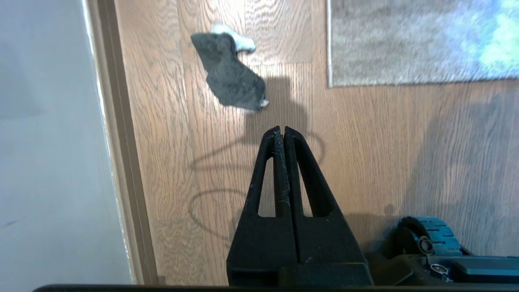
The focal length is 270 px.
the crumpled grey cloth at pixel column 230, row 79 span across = 6.9 centimeters
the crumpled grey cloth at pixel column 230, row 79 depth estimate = 45.0 centimeters
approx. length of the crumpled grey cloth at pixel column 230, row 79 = 17.1 centimeters
